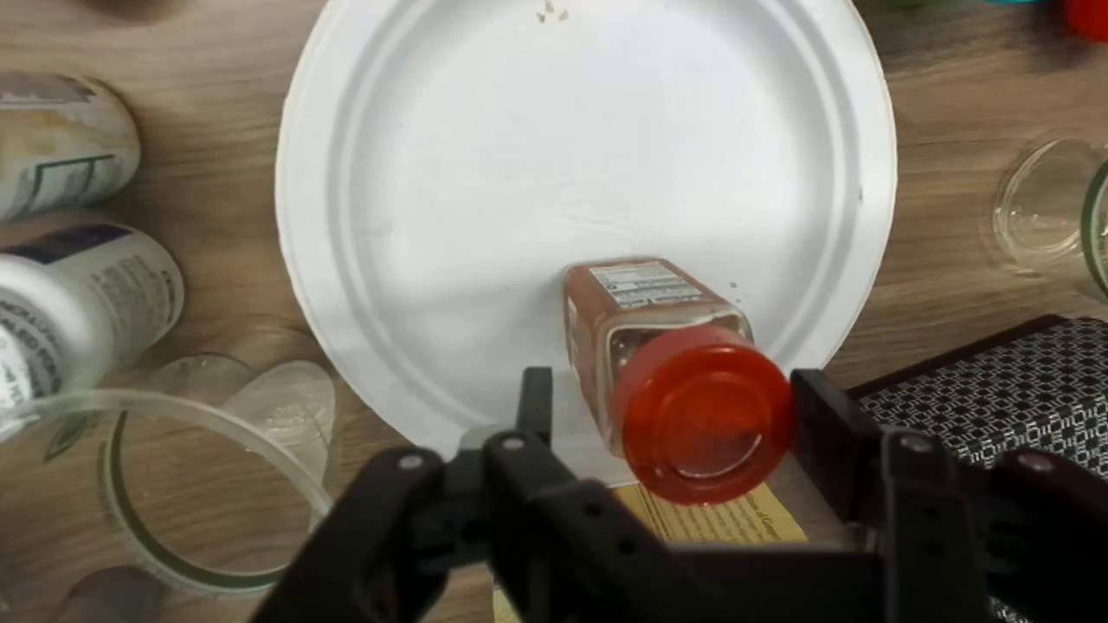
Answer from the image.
1. So that the arms' paths don't cross, which object should the left-hand arm in the image handle, the white bottle at pixel <90, 278> or the cap at pixel <702, 394>?
The white bottle
2. If the cap at pixel <702, 394> is tapped gently on its right side as the camera sees it, so it shifts a bit, are the white bottle at pixel <90, 278> and the cap at pixel <702, 394> further apart or closer together afterwards?
Closer together
3. Scanning sideways across the image, starting from which edge, right or left, would the black patterned box at pixel <1006, 394> turn up sooner?
Right
